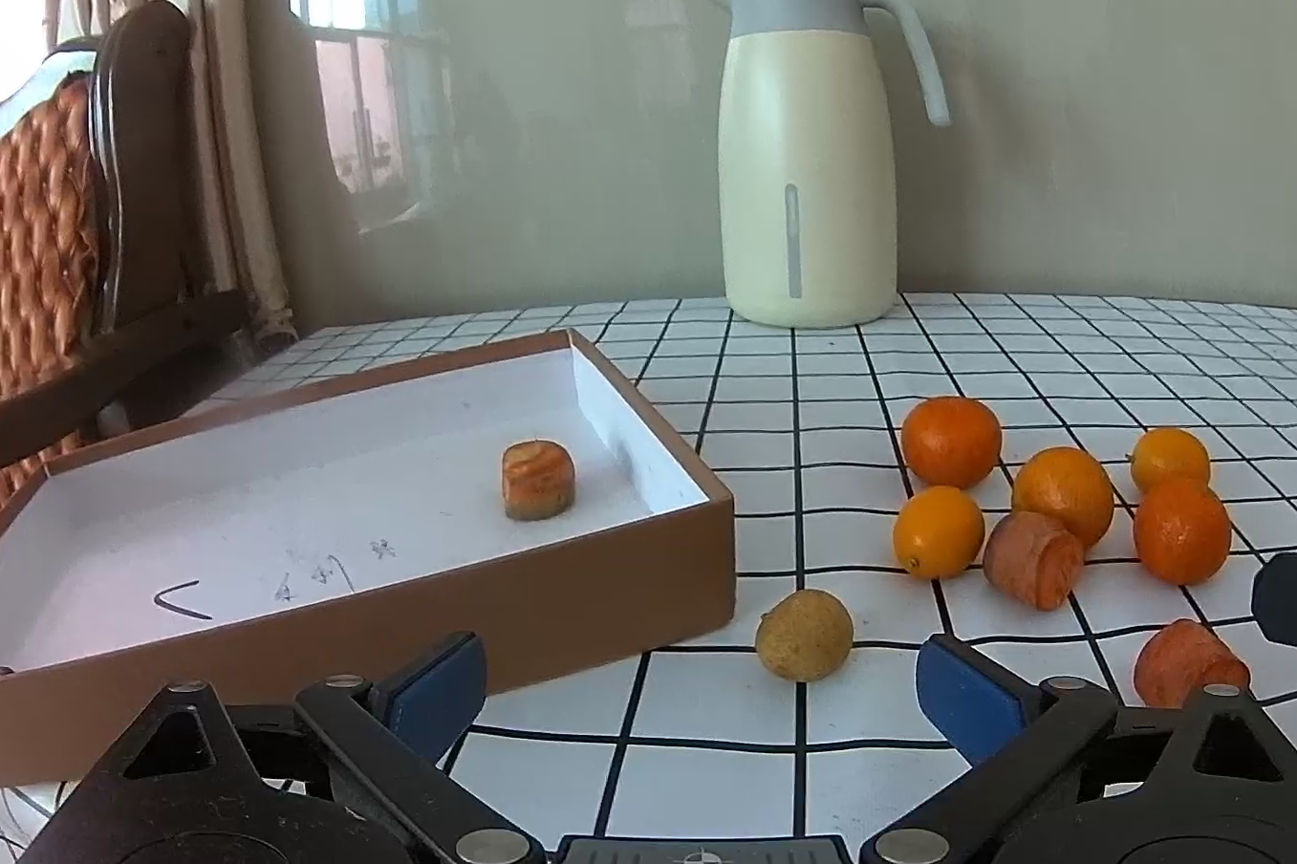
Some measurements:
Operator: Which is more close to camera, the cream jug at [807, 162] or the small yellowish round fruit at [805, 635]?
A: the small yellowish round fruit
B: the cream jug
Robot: A
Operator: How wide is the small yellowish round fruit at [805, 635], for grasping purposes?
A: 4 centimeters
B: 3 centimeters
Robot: B
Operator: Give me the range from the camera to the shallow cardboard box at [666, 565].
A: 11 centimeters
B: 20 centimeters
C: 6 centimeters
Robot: B
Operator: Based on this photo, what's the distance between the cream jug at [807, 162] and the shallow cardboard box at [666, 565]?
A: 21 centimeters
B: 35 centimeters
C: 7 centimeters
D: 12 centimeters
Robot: B
